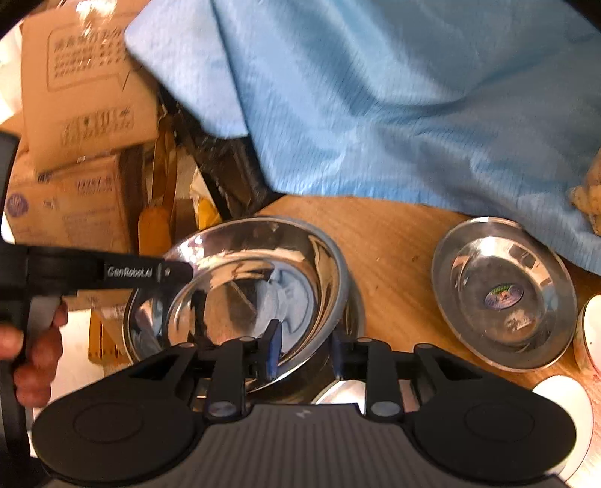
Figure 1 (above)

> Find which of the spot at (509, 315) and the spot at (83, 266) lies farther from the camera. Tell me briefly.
The more distant is the spot at (509, 315).
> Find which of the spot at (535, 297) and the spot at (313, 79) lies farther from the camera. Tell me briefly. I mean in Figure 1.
The spot at (313, 79) is further away.
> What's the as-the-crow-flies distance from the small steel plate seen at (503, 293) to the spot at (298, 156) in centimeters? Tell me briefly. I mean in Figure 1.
About 24.2 centimetres apart.
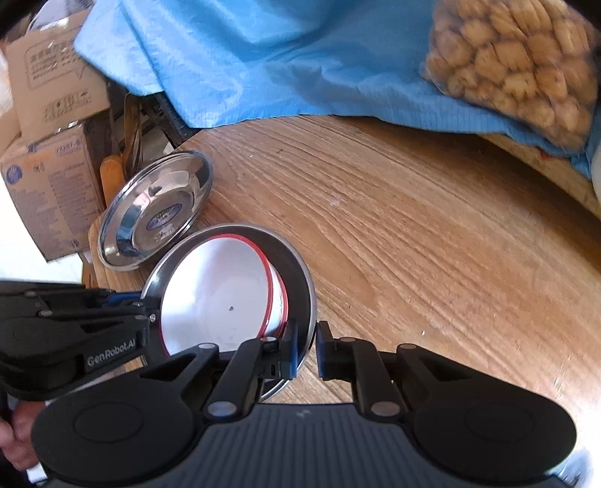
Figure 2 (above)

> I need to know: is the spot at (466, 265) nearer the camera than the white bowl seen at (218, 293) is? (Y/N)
N
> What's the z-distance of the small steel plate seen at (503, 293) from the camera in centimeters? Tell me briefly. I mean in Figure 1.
19.6 centimetres from the camera.
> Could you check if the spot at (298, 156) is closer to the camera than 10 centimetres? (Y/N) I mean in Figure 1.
N
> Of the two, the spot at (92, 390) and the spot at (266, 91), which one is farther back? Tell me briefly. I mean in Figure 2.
The spot at (266, 91) is deeper.
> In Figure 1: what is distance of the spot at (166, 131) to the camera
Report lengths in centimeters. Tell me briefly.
That's 57.2 centimetres.
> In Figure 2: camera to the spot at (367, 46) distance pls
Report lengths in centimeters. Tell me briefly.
The depth is 25.1 centimetres.
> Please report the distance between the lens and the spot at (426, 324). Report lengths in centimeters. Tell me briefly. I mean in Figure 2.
The spot at (426, 324) sits about 17.6 centimetres away.
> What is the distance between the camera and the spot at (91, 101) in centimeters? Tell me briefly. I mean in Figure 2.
That's 28.8 centimetres.
